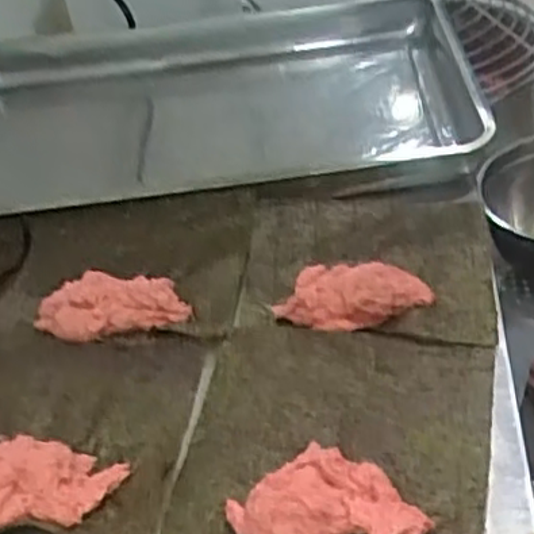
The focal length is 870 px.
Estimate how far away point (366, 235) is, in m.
0.716
